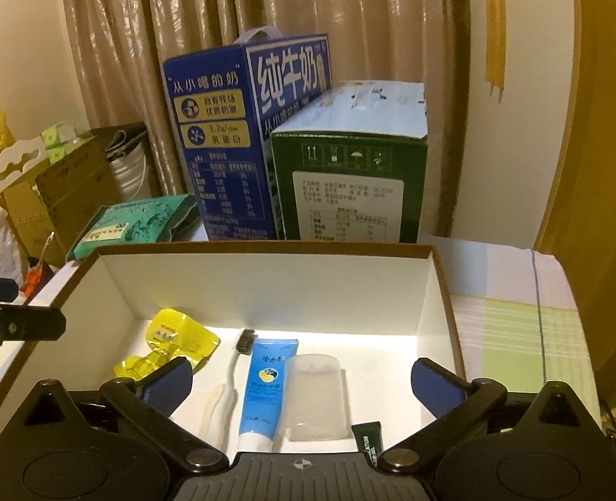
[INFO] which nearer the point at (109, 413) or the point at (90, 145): the point at (109, 413)
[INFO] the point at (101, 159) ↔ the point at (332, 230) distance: 124 cm
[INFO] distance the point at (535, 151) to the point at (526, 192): 8 cm
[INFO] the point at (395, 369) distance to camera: 30 cm
